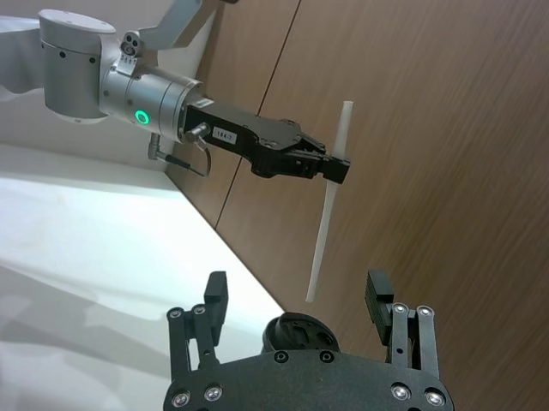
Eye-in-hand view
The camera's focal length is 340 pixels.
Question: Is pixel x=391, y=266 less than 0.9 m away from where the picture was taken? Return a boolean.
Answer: True

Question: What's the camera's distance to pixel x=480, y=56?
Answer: Approx. 0.392 m

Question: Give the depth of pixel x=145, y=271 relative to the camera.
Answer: Approx. 0.547 m

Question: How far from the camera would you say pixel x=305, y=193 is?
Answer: Approx. 0.590 m

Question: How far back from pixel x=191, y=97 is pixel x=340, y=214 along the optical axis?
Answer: Approx. 0.242 m

